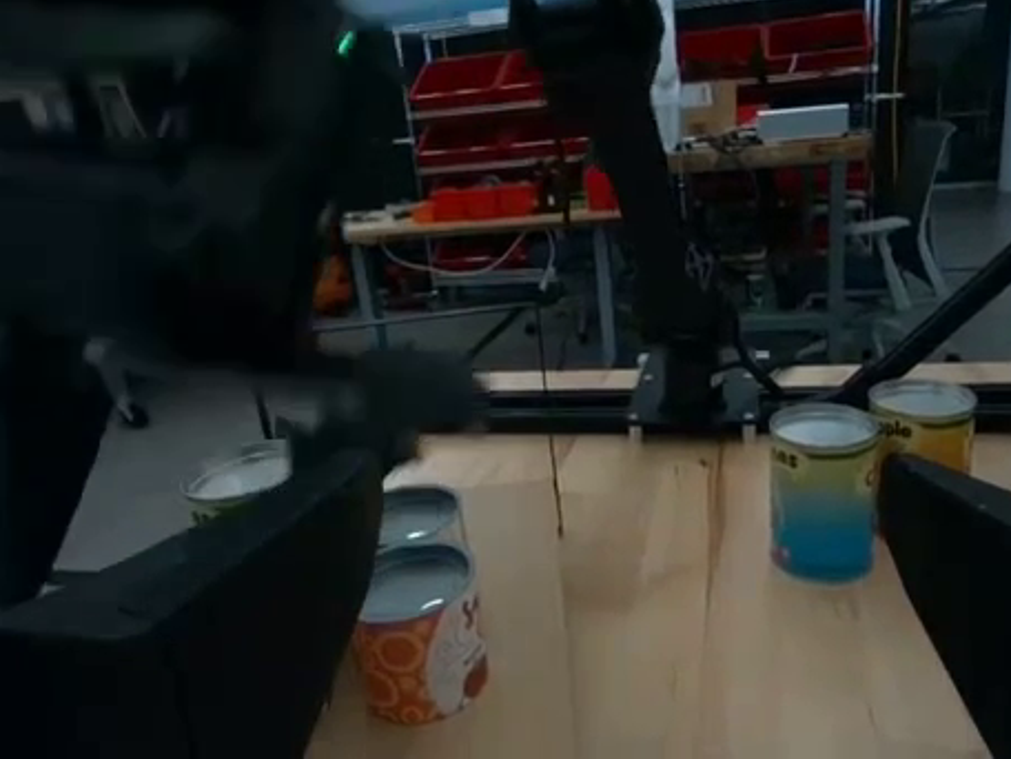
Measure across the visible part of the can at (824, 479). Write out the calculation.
Actual size: about 11.3 cm
Edges: (824, 405), (824, 580)
Apparent size = 580 - 405 = 175 px
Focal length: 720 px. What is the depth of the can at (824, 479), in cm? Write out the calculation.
Distance from the camera = focal length * actual size / apparent size = 720 * 11.3 / 175 = 46.5 cm
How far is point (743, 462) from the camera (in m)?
0.636
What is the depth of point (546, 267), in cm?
345.4
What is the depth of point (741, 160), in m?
2.340
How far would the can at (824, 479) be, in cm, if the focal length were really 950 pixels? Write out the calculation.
Distance from the camera = focal length * actual size / apparent size = 950 * 11.3 / 175 = 61.3 cm
